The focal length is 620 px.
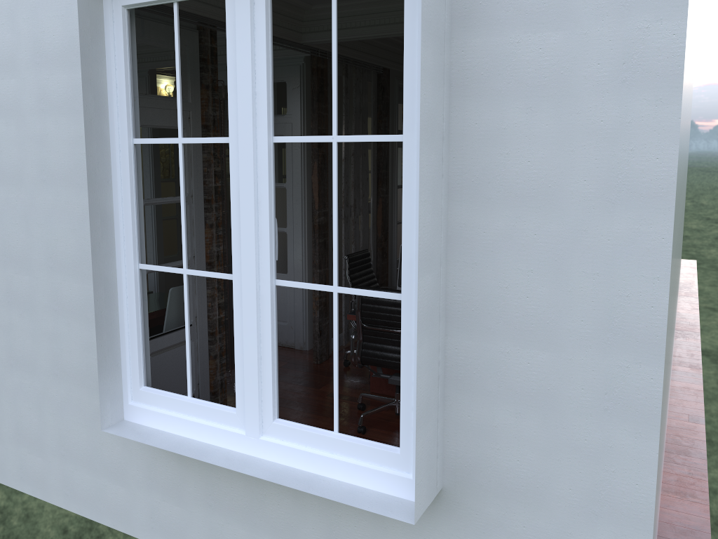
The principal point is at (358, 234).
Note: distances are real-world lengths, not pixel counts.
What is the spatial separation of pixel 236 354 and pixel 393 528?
911 mm

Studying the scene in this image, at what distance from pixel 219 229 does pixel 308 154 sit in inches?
64.6

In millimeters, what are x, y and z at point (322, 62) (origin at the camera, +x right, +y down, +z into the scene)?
(-313, -1488, 5379)

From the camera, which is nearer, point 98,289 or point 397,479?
point 397,479

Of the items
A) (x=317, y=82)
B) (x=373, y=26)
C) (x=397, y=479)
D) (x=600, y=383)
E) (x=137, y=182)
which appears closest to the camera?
(x=600, y=383)

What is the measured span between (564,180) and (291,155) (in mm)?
4142

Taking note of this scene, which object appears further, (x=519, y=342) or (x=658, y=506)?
(x=658, y=506)

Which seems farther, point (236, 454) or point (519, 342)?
point (236, 454)

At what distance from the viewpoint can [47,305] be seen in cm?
324

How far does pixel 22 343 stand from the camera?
11.1ft

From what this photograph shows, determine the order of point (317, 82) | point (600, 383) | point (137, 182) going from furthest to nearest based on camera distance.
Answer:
1. point (317, 82)
2. point (137, 182)
3. point (600, 383)

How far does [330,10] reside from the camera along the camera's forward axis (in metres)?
4.71

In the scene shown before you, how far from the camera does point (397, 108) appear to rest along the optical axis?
674 cm

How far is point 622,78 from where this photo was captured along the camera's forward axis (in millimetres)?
1847

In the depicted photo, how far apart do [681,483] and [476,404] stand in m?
2.21

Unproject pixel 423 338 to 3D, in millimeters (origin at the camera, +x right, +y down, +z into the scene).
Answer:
(211, 338, 2022)

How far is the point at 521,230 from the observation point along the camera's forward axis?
80.2 inches

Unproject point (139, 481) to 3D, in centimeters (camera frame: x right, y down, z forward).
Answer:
(-108, 121, 306)

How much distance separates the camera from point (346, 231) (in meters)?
6.03

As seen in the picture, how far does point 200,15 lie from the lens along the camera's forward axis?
4011 mm

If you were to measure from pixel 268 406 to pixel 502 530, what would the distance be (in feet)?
3.22

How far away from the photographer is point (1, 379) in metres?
3.51

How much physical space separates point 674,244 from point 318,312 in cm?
369
